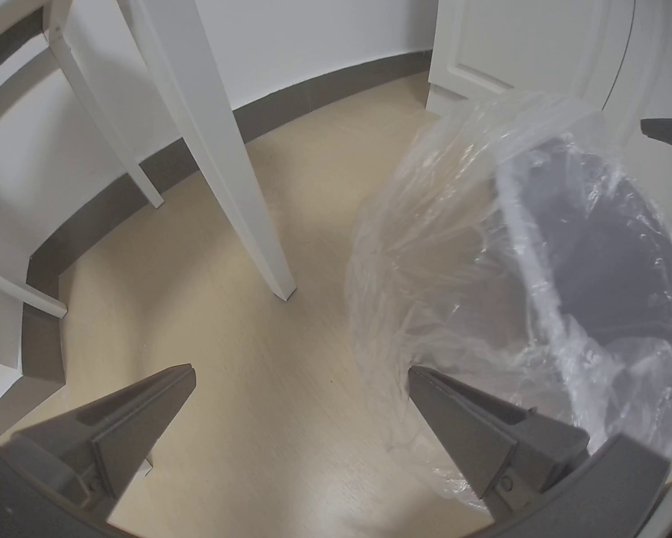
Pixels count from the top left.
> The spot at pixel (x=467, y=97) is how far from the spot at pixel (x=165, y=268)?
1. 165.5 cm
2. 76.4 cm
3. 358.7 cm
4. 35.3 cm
2
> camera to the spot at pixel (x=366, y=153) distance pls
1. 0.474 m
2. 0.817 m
1
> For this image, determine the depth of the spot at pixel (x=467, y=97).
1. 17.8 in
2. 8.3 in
1
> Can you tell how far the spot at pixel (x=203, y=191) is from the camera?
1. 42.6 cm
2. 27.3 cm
1
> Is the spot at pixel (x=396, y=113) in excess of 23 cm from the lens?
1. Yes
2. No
1
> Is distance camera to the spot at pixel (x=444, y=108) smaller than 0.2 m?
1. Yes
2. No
2
